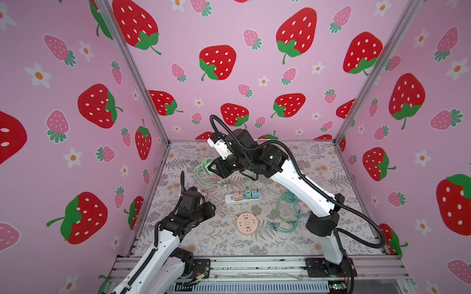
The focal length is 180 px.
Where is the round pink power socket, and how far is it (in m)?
(246, 223), 0.856 m
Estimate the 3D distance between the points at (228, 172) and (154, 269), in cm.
32.9
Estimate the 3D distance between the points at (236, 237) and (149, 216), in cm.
45.5
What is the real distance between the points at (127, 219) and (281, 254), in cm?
74.2
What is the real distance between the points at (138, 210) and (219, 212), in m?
0.434
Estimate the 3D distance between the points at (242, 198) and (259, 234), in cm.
19.1
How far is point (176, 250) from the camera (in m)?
0.676
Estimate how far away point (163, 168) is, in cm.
109.4
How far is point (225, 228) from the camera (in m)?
0.867
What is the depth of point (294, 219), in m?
0.897
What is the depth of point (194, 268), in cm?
75.1
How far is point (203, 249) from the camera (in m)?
0.812
